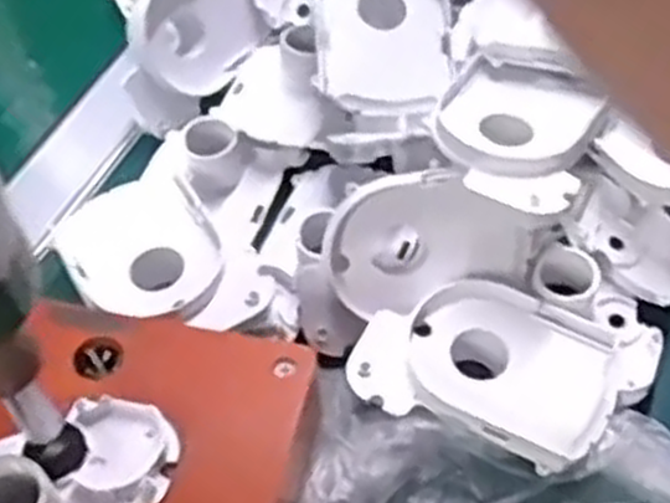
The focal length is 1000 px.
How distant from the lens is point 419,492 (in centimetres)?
39.4

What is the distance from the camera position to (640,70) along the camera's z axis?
264 millimetres

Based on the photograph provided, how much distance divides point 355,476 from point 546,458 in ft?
0.243

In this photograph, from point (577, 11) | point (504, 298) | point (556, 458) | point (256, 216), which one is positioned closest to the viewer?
point (577, 11)

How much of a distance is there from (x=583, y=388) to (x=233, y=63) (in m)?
0.254

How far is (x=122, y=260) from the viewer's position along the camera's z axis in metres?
0.441

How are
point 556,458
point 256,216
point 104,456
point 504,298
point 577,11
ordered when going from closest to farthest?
point 577,11
point 104,456
point 556,458
point 504,298
point 256,216

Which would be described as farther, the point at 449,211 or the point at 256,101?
the point at 256,101

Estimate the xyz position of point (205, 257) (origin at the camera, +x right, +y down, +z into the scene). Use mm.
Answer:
(-56, 3, 439)

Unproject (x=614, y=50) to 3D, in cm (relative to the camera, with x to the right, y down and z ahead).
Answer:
(7.4, -5.3, 26.0)

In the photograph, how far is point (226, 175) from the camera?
479mm

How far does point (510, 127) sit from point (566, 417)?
0.406ft

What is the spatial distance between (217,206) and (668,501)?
0.238m

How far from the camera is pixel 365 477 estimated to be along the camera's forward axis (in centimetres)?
36.7

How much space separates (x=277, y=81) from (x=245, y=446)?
0.218m

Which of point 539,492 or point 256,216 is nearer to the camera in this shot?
point 539,492

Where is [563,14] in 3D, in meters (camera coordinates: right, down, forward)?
(0.059, -0.061, 0.256)

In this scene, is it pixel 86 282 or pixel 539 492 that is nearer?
pixel 539 492

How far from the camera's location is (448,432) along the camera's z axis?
0.385 m

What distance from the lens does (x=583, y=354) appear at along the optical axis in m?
0.408

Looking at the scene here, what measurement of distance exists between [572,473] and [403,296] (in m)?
0.102

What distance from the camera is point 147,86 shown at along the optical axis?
497 millimetres

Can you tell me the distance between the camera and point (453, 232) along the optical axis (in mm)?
431
